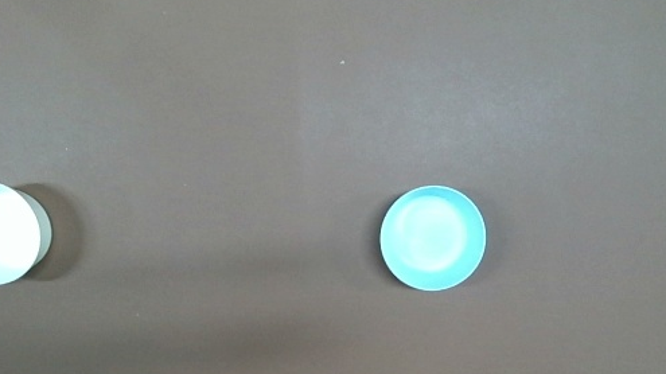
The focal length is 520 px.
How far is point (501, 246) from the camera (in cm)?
64.1
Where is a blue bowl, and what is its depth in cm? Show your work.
Location: (432, 229)
Endpoints: (380, 238), (485, 238)
Span in the image = 485 − 380 = 105 px
Actual span ≈ 12.2 cm
Distance = focal length × actual span / span in the image = 520 × 12.2 / 105 = 60.4 cm
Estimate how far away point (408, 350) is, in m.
0.664
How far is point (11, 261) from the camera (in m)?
0.601
